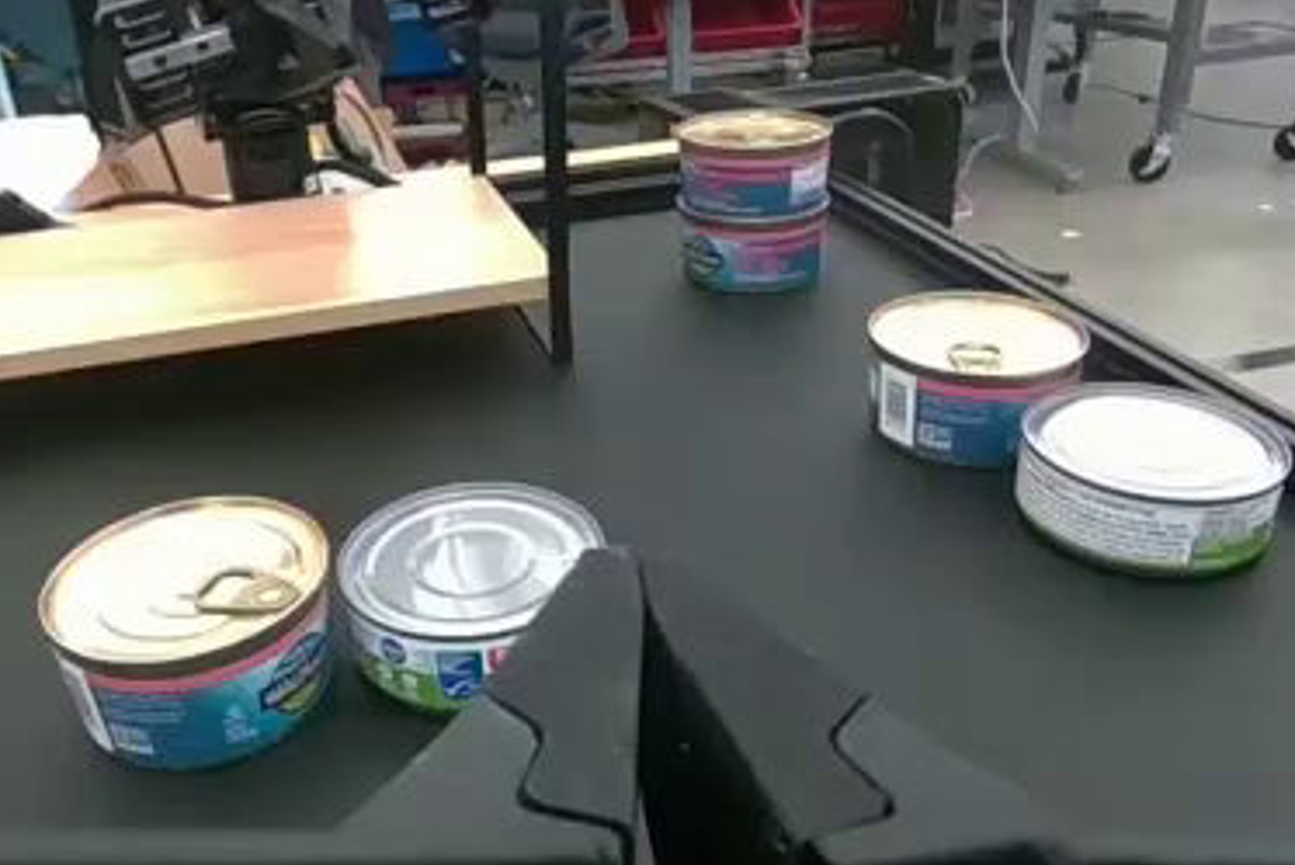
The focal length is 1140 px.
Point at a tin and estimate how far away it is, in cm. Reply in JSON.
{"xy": [185, 599], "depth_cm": 33.1}
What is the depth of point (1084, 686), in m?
0.333
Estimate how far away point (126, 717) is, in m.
0.315
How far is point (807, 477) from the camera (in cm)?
45.1
